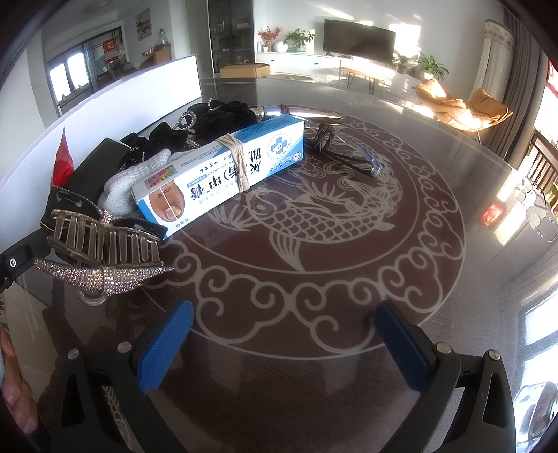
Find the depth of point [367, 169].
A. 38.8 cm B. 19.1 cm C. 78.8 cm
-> B
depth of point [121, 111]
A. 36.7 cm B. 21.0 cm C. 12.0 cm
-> B
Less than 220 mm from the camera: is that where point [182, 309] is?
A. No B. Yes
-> B
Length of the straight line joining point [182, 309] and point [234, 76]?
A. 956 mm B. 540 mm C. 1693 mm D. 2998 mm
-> D
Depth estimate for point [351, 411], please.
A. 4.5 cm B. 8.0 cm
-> B
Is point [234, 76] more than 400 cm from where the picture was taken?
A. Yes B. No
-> B
